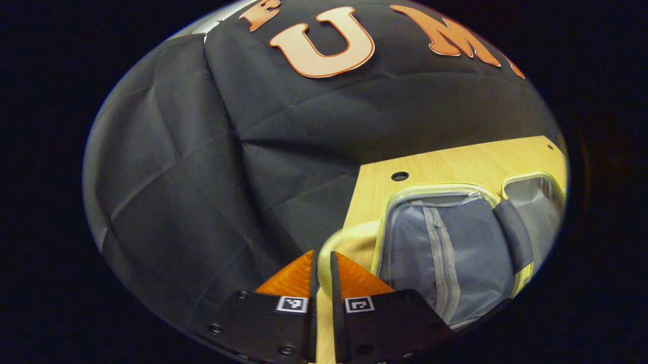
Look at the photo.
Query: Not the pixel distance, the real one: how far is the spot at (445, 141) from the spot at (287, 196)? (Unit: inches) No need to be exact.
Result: 30 inches or so.
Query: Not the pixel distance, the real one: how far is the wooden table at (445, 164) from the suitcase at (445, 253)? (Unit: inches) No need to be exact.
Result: 16 inches or so.
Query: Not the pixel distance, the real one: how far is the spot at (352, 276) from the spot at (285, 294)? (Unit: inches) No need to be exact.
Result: 2 inches or so.
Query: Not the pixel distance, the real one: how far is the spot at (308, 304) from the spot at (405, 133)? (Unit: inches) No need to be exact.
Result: 24 inches or so.
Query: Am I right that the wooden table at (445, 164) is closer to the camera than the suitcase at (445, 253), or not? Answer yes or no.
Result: No.
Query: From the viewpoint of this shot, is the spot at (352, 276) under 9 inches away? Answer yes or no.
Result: Yes.
